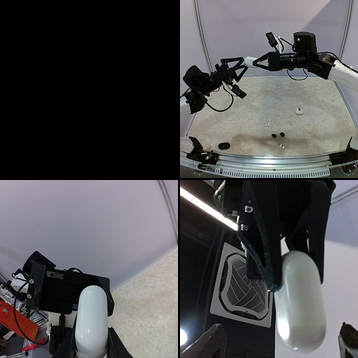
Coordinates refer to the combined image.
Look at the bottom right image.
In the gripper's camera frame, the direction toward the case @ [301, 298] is up.
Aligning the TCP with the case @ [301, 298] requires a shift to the right.
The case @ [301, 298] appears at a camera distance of 3.6 inches.
